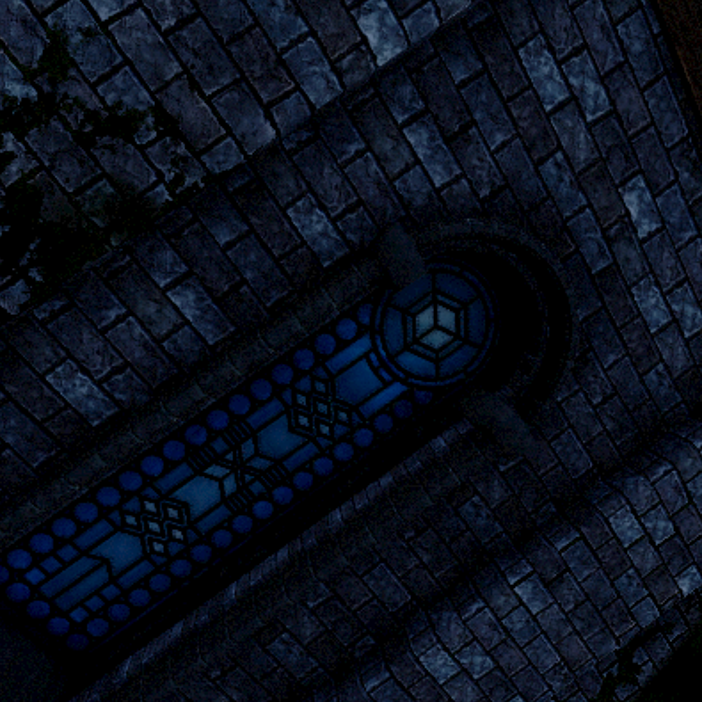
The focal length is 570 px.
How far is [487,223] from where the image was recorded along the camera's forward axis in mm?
2996

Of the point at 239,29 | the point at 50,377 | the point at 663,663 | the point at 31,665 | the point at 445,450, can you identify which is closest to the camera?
the point at 239,29

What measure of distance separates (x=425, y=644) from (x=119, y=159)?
10.3 ft

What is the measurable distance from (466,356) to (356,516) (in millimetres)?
1306

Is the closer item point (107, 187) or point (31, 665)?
point (107, 187)

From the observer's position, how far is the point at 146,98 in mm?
2685

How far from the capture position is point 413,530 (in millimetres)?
3555

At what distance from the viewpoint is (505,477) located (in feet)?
11.7

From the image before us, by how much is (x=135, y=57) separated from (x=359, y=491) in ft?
8.49

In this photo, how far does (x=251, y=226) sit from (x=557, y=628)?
312cm

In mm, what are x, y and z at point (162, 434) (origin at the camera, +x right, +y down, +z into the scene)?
(-1002, 465, 3197)

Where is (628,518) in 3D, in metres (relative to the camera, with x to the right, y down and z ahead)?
(1.79, 1.08, 3.41)

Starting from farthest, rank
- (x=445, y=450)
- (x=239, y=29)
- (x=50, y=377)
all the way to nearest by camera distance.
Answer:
1. (x=445, y=450)
2. (x=50, y=377)
3. (x=239, y=29)

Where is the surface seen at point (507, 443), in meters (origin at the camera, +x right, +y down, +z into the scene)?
(0.92, 0.54, 3.19)

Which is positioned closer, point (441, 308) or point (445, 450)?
point (445, 450)

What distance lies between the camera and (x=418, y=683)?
3.45 meters

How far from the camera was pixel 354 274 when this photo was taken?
9.65 ft

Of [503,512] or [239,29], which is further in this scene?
[503,512]

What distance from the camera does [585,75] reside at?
10.4 feet

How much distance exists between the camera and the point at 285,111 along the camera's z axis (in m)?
2.75

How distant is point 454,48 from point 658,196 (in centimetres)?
149

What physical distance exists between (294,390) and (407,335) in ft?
2.71

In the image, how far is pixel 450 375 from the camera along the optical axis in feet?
12.7
